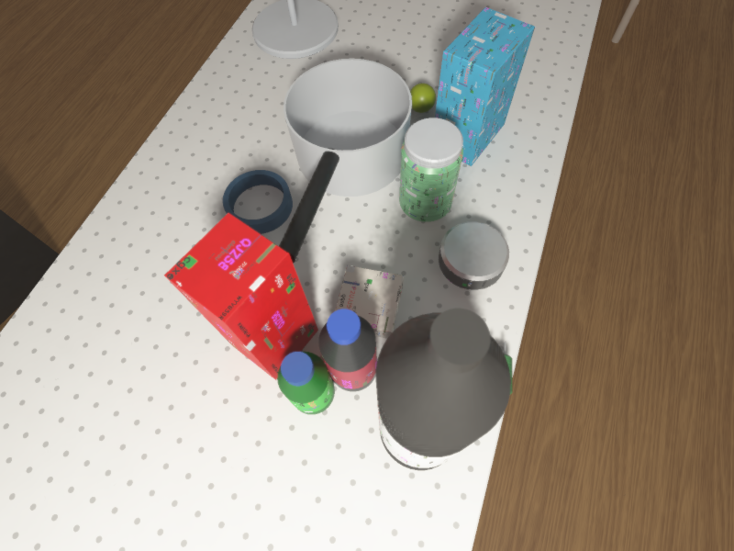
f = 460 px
Check which of the jar at [429, 168] and the pot at [344, 122] is farther from the camera.
pot
Depth of the bottle at [349, 350] from the viewer? Answer in centimetres. No need to be exact. Digits only.
42
The can at [473, 255] vs the point at [304, 28], which is nearer the lens?
can at [473, 255]
between the point at [477, 273] and the point at [344, 340] which is further from camera
point at [477, 273]
Please estimate how far the jar at [429, 168] lies from the can at [473, 255]. Answer in centimetres. No need to be exact. Digits only.
12
Determine whether the point at [448, 432] is positioned farther from the camera than the point at [8, 176]. (Y/N)
N
